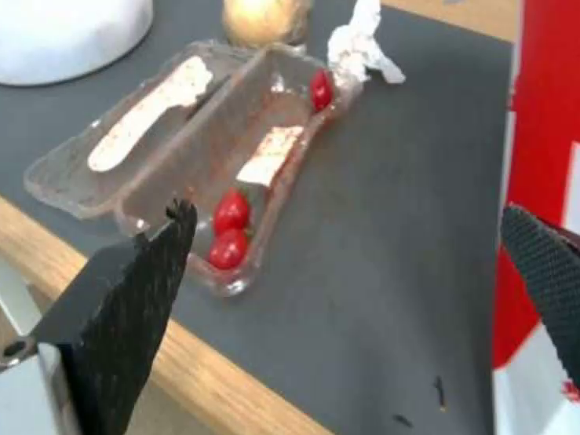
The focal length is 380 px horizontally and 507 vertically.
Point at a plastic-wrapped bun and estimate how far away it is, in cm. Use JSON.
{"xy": [268, 1], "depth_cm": 39.2}
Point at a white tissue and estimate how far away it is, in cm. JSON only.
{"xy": [355, 52], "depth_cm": 37.9}
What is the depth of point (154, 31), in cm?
44.4
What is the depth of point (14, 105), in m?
0.36
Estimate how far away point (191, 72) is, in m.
0.36
